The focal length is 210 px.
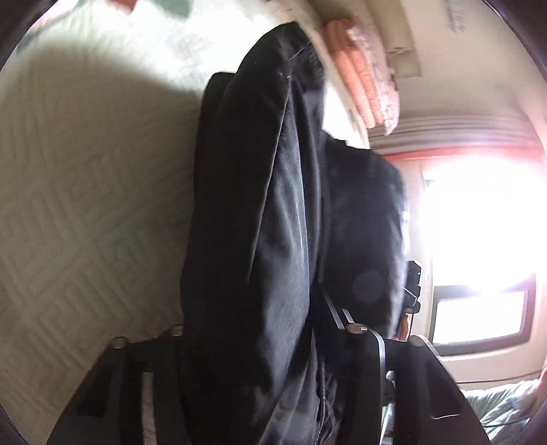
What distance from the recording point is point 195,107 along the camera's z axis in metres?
0.136

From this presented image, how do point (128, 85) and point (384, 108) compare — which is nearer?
point (128, 85)

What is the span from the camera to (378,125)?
1.096 meters

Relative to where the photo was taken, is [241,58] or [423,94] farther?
[423,94]

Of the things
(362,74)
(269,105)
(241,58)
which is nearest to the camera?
(269,105)

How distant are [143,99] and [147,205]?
7.3 cm

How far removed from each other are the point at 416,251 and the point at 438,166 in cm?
76.7

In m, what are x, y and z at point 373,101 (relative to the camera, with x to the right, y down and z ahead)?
(0.587, -0.751, 0.918)

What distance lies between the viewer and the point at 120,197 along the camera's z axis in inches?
3.68

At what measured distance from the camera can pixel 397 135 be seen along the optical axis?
4.784 feet

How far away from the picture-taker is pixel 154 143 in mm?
110

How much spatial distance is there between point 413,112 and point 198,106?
2.119m

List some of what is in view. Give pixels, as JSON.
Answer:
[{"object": "black jacket", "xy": [273, 240]}, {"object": "quilt", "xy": [84, 221]}]

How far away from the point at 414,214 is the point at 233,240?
5.832 ft

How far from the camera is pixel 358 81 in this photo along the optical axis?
810 mm

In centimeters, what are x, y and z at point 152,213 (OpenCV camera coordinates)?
(-7.0, -1.2, 11.1)

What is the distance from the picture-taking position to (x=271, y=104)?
0.079 meters

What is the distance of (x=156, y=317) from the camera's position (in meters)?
0.107
